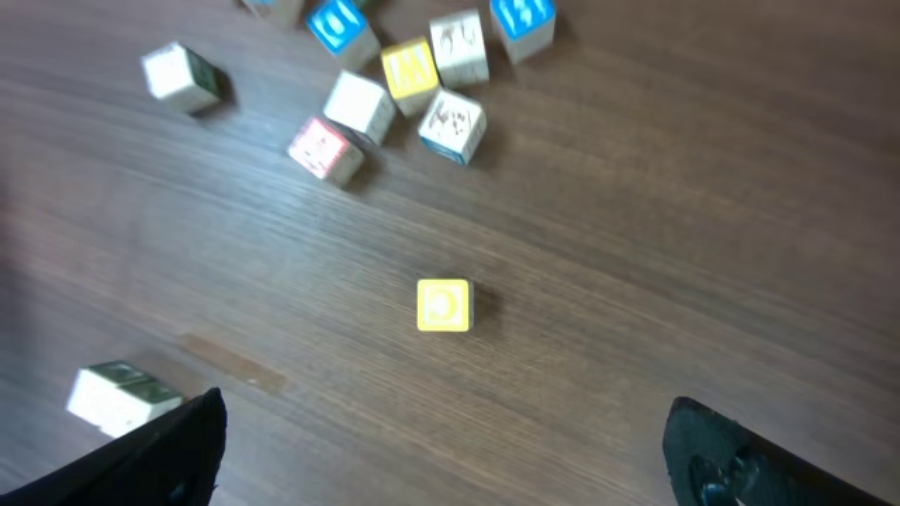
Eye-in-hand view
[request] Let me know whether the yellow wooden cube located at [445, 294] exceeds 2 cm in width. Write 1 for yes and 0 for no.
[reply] 1
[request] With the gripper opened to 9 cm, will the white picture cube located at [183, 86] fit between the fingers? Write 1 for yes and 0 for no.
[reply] 1
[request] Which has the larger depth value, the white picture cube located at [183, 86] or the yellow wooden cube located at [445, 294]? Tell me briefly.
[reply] the white picture cube
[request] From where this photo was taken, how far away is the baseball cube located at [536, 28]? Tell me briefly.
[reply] Roughly 27.2 cm.
